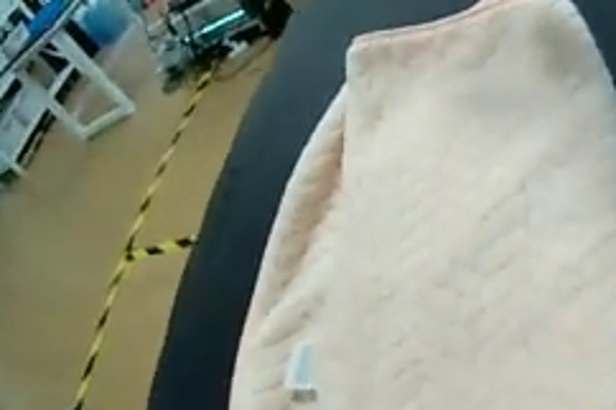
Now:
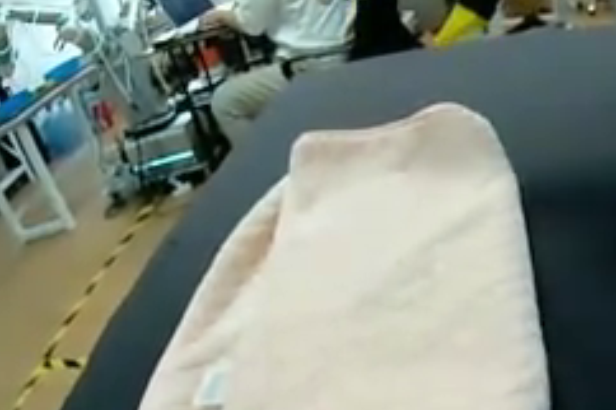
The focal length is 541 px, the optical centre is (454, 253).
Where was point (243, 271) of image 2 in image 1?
[315, 209]
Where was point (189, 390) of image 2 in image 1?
[279, 370]
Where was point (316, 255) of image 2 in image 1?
[393, 193]
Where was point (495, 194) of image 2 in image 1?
[589, 107]
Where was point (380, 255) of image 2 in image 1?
[466, 196]
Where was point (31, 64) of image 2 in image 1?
out of view
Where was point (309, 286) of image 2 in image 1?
[390, 236]
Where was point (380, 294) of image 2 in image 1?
[472, 251]
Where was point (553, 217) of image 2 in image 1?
out of view
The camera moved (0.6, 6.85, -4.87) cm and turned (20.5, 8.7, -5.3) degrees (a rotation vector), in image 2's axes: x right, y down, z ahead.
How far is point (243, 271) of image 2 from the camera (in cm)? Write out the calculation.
Match in image 1: (315, 209)
Lens distortion: too large to triangulate
Depth ≈ 36.5 cm
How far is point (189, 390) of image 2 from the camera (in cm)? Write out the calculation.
Match in image 1: (279, 370)
Lens distortion: too large to triangulate
Depth ≈ 28.2 cm
